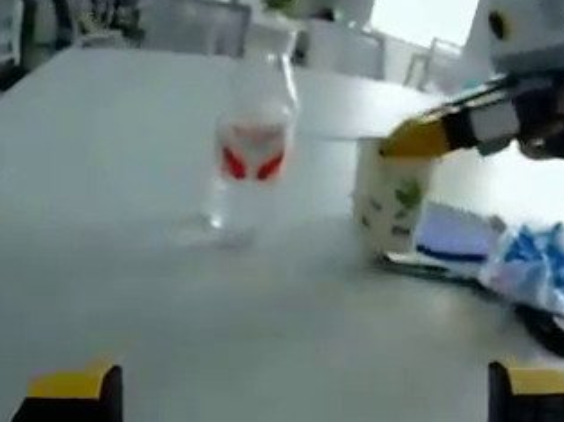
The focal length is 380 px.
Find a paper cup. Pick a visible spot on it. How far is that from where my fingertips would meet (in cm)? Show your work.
Where the fingertips would meet: pixel (286, 352), depth ≈ 12.4 cm
Paper cup: pixel (391, 186), depth ≈ 26.6 cm
Forward = object depth - fingertip depth = 26.6 - 12.4 = 14.2 cm
Right of the fingertips ≈ 7.2 cm
Down from the fingertips ≈ -6.3 cm
Distance = √(forward² + right² + down²) = √(14.2² + 7.2² + (-6.3)²) = 17.1 cm
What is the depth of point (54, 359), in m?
0.180
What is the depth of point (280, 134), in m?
0.273
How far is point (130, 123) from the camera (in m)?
0.496
